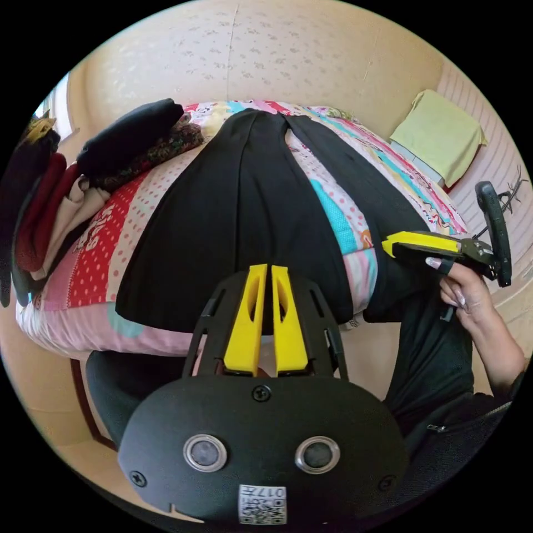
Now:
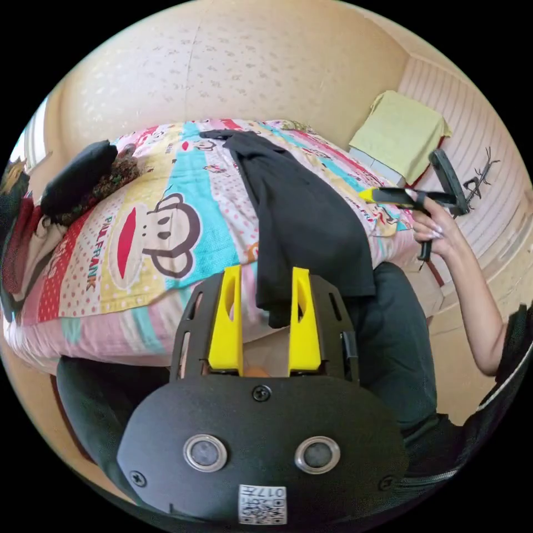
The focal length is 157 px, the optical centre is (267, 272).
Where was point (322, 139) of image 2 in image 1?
[367, 130]
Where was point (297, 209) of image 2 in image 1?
[383, 202]
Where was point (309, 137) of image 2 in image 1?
[356, 127]
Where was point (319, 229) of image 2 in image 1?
[404, 225]
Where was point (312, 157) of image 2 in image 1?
[368, 149]
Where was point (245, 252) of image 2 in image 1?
[361, 238]
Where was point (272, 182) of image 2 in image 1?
[352, 170]
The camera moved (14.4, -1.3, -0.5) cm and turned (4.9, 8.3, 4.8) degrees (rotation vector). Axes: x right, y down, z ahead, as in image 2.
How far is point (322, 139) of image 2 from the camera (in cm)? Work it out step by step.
Same point in image 1: (367, 130)
Lens distortion: too large to triangulate
Estimated depth ≈ 115.1 cm
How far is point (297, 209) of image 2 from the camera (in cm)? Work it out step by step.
Same point in image 1: (383, 202)
Lens distortion: too large to triangulate
Estimated depth ≈ 34.0 cm
